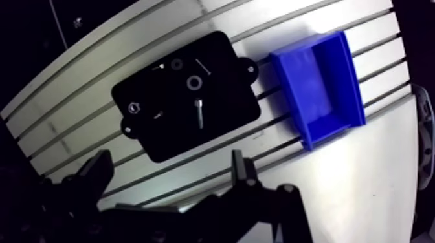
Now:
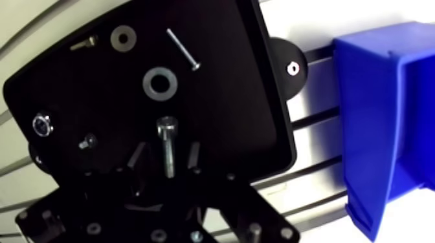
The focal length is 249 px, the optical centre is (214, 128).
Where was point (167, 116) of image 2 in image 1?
[198, 97]
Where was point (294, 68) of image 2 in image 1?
[251, 68]
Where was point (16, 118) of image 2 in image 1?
[118, 105]
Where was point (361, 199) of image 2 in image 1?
[301, 130]
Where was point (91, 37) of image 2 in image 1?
[161, 64]
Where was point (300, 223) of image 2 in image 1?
[279, 159]
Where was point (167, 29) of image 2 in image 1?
[196, 59]
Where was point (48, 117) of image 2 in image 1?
[138, 103]
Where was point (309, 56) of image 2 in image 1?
[259, 63]
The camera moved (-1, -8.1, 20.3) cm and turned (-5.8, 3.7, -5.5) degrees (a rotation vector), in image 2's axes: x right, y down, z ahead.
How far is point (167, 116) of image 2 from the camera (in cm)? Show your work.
Same point in image 1: (198, 97)
Lens distortion: small
Without the rotation = (198, 97) rotated by (5.8, -3.7, 5.5) degrees = (186, 69)
Shift in y = 69 − 116 = -47 px
Pixels from centre = 69 − 128 = -59 px
Depth = (focal length × move down − pixels from centre × move ahead) ÷ shift = (249 × (-8.1) − (-59) × 20.3) ÷ (-47) = (-2016.9 − (-1197.7)) ÷ (-47) = -819.2 ÷ (-47) = 17.4 cm
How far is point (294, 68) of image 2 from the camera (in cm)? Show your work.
Same point in image 1: (251, 68)
Lens distortion: small
Without the rotation = (251, 68) rotated by (5.8, -3.7, 5.5) degrees = (242, 44)
Shift in x = 242 − 294 = -52 px
Pixels from centre = 242 − 214 = 28 px
Depth = (focal length × move right − pixels from centre × move ahead) ÷ shift = (249 × (-1) − 28 × 20.3) ÷ (-52) = (-249 − 568.4) ÷ (-52) = -817.4 ÷ (-52) = 15.7 cm
